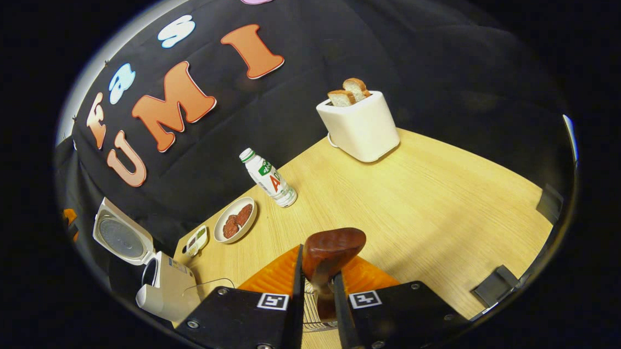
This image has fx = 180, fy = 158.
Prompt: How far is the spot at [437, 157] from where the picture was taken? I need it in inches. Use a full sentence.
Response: Looking through the camera, the spot at [437, 157] is about 11.7 in away.

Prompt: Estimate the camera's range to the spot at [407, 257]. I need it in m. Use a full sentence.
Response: The depth of the spot at [407, 257] is 0.197 m.

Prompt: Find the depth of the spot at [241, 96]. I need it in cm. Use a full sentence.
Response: The range from the camera to the spot at [241, 96] is 59.0 cm.

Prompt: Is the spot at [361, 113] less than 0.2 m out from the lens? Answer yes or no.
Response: no

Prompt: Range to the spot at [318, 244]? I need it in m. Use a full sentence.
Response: Measured from the camera, the spot at [318, 244] is 0.083 m away.

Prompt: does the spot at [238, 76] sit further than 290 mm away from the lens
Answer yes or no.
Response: yes

